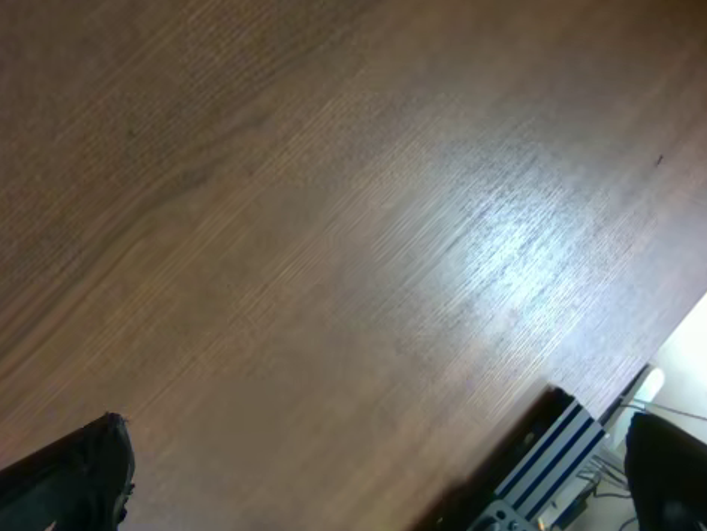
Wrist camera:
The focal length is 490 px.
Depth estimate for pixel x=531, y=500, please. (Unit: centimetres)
Approximately 39.3cm.
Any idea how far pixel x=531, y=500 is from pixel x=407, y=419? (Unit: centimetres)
Approximately 12.7cm.
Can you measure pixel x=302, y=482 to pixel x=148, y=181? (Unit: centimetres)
Approximately 23.9cm.
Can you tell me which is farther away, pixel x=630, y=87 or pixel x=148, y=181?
Pixel x=630, y=87.
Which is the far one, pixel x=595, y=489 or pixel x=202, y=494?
Pixel x=595, y=489.
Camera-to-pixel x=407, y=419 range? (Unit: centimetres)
Approximately 38.0cm.
